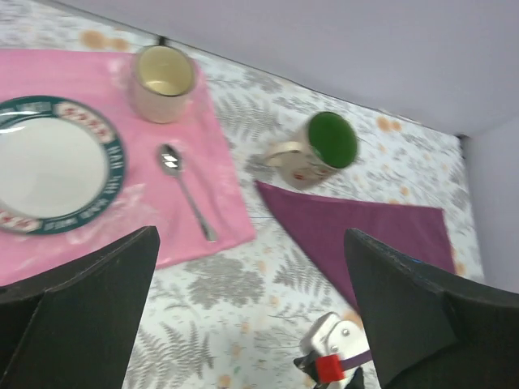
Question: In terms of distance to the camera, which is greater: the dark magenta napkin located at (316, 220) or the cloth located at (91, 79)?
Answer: The dark magenta napkin

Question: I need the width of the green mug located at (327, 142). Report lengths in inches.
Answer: 3.5 inches

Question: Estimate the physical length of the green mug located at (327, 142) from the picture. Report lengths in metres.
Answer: 0.142 metres

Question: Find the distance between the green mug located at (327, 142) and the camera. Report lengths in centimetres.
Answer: 55.0 centimetres

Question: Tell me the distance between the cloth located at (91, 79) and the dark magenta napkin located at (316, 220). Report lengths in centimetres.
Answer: 44.1 centimetres

